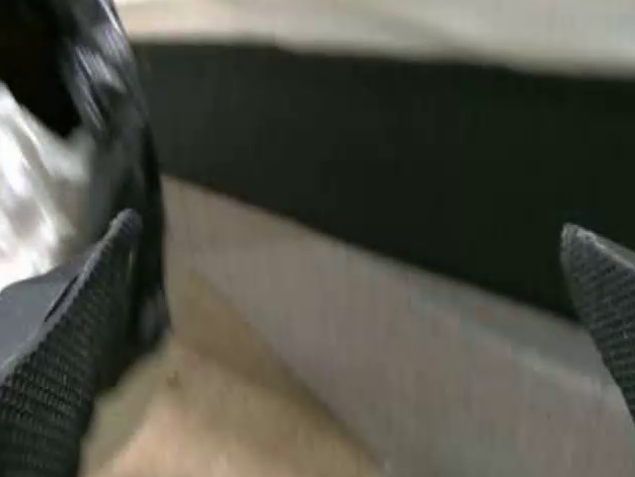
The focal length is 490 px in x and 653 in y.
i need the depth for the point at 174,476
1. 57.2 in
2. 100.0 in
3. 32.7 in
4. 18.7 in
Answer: 4. 18.7 in
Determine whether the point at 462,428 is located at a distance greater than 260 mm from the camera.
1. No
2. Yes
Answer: 2. Yes
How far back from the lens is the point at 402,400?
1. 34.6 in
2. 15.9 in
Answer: 2. 15.9 in
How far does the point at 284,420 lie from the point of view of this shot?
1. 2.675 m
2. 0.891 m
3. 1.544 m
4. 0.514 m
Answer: 4. 0.514 m
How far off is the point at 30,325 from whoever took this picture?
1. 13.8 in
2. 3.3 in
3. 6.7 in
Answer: 2. 3.3 in
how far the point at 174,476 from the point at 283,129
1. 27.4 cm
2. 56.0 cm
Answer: 1. 27.4 cm
